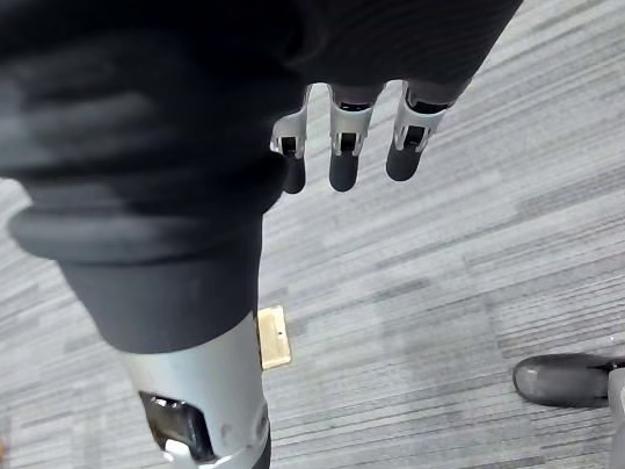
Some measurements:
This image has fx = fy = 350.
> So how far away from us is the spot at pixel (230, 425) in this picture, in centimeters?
6.4
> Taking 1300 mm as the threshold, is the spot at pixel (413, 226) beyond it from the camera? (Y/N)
N
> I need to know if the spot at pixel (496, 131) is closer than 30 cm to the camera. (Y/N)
N
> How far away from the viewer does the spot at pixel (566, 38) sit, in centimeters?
62.3
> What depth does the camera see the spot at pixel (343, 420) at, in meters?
0.560
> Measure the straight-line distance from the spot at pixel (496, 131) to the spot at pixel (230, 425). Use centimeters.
67.8
